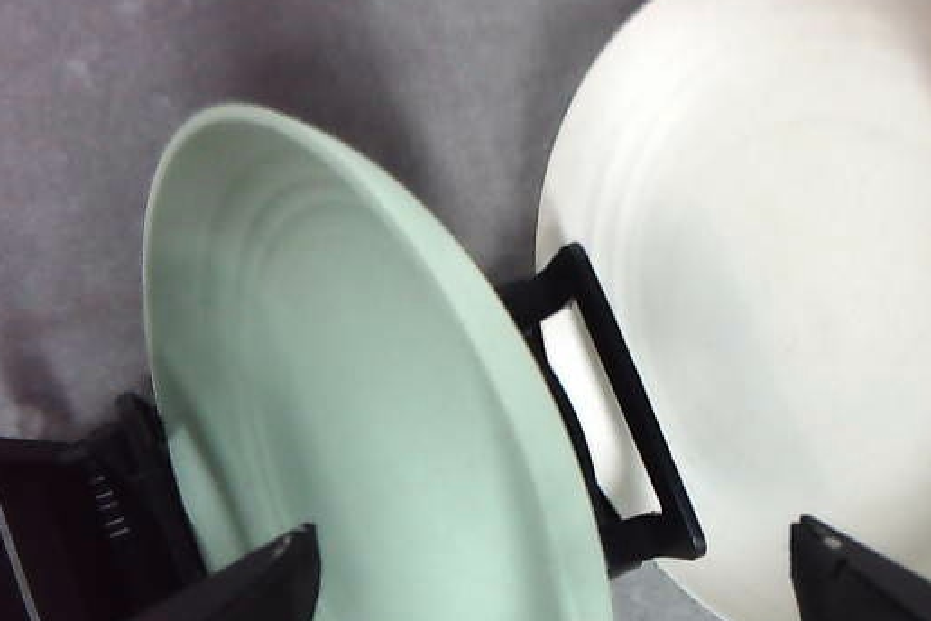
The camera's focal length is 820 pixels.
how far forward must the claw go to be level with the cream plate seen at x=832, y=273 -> 126 mm
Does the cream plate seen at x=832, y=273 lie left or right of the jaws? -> Right
